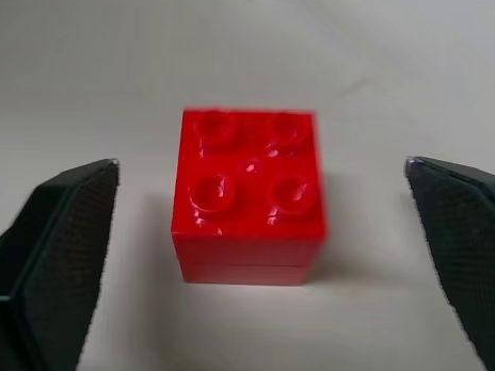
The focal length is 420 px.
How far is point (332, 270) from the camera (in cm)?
11.8
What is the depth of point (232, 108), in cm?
14.8
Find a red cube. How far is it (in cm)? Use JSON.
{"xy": [248, 194], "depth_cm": 9.6}
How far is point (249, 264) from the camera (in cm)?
10.6
